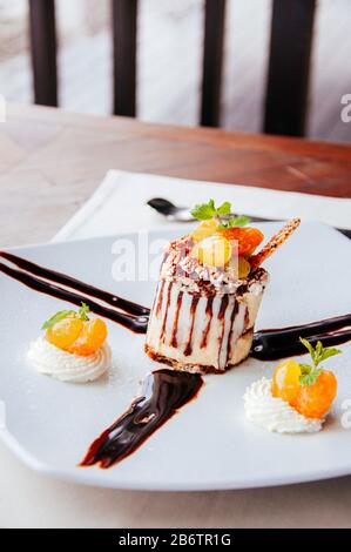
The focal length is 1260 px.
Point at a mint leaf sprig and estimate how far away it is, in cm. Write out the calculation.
Location: (218, 214)
Edge pixels: (191, 209), (249, 221)
Size in pixels = √((249 − 191)² + (221 − 209)²) = 59 px
Real size ≈ 3.2 cm
Depth = focal length × real size / size in pixels = 1260 × 3.2 / 59 = 68.3 cm
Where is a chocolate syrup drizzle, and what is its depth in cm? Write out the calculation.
Location: (143, 416)
Edge pixels: (81, 465), (195, 374)
Size in pixels = √((195 − 81)² + (465 − 374)²) = 146 px
Real size ≈ 7.2 cm
Depth = focal length × real size / size in pixels = 1260 × 7.2 / 146 = 62.1 cm
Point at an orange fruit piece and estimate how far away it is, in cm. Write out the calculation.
Location: (287, 381)
Edge pixels: (287, 402), (290, 358)
Size in pixels = √((290 − 287)² + (402 − 358)²) = 44 px
Real size ≈ 2.1 cm
Depth = focal length × real size / size in pixels = 1260 × 2.1 / 44 = 60.1 cm
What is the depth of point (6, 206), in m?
0.880
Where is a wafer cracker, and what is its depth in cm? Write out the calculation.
Location: (274, 243)
Edge pixels: (251, 267), (299, 219)
Size in pixels = √((299 − 251)² + (267 − 219)²) = 68 px
Real size ≈ 3.7 cm
Depth = focal length × real size / size in pixels = 1260 × 3.7 / 68 = 68.6 cm
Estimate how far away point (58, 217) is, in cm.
86.6
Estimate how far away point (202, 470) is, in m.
0.571
